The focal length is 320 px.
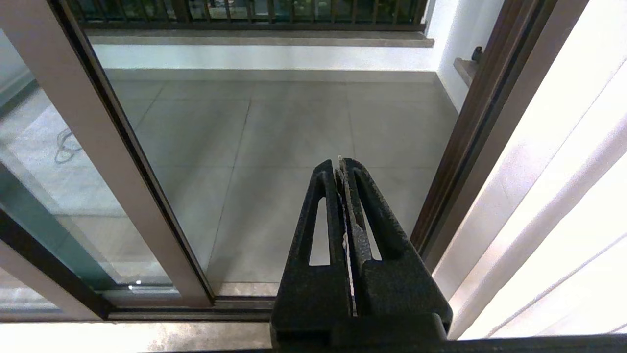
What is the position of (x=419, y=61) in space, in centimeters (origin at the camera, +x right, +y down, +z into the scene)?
(67.0, -75.5, 195.3)

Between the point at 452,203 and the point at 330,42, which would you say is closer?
the point at 452,203

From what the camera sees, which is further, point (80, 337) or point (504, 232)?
point (80, 337)

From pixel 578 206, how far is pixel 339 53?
70.72 inches

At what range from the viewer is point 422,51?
6.273 ft

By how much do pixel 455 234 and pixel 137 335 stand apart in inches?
42.57

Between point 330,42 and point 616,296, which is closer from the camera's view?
point 616,296

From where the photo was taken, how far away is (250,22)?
2030mm

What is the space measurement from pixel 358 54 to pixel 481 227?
1.65m

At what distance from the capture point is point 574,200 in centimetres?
34.7

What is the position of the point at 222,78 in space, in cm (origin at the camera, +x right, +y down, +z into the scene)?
(-56.0, -61.6, 188.0)

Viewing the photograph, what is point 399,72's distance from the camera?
191.1cm

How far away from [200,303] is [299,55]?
5.019 feet

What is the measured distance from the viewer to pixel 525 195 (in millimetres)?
421

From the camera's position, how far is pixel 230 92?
1.80 meters

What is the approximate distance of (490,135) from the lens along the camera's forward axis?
0.46 meters

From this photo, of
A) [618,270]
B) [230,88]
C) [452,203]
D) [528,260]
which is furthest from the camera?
[230,88]

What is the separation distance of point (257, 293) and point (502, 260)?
0.80m

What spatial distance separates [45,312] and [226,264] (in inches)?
25.93

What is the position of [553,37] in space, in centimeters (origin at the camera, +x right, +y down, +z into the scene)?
(27.0, -16.0, 34.0)

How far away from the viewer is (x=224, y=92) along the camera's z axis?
5.896 ft

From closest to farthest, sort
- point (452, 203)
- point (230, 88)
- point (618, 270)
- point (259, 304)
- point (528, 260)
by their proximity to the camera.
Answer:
point (618, 270)
point (528, 260)
point (452, 203)
point (259, 304)
point (230, 88)

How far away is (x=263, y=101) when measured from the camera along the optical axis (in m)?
1.74
